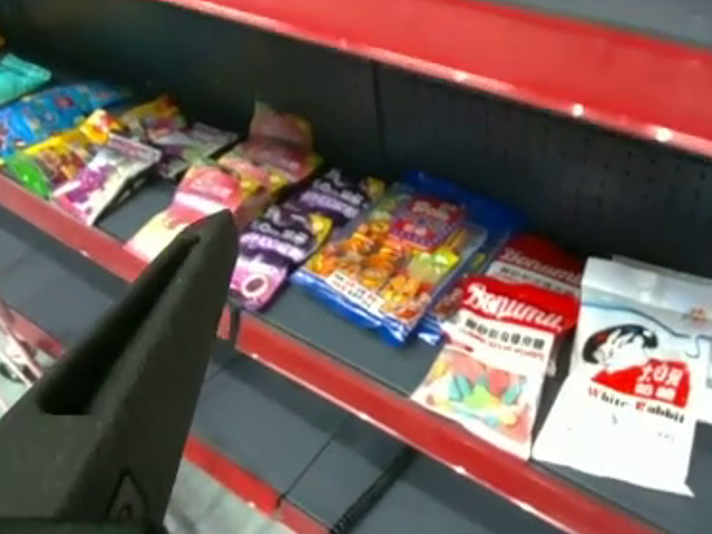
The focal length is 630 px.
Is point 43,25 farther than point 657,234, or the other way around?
point 43,25

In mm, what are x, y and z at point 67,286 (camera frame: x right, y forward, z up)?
(-590, 1382, -40)

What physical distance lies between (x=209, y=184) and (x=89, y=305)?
60.4 cm

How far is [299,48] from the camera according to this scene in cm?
85.2

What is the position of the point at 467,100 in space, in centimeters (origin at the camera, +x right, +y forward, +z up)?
(13.3, 72.7, 19.5)

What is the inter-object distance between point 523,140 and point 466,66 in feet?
1.40

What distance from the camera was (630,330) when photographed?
1.987ft

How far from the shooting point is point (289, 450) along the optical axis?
3.521ft

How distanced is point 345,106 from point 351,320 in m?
0.32

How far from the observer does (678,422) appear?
552mm

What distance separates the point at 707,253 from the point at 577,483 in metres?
0.29

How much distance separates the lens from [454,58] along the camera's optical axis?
1.040 feet

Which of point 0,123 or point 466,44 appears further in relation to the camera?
point 0,123

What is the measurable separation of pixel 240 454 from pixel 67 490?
1063 mm

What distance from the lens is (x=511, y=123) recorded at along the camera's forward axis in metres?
0.71

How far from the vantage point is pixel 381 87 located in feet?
2.62

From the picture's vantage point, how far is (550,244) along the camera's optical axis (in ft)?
2.50

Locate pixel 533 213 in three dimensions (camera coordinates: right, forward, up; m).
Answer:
(0.223, 0.771, 0.066)

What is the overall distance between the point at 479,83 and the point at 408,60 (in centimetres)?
4.4

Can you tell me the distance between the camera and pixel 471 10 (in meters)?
0.30

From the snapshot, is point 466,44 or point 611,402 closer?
point 466,44

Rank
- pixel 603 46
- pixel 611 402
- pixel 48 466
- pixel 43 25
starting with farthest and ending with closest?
pixel 43 25 > pixel 611 402 > pixel 603 46 > pixel 48 466

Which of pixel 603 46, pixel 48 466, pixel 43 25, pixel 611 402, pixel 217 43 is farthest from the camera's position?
pixel 43 25
